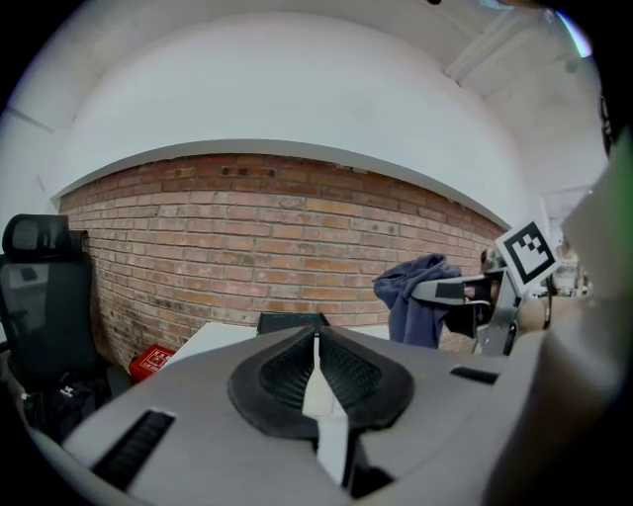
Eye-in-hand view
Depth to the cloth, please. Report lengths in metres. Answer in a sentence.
The distance between the lens and the cloth is 0.192 metres.
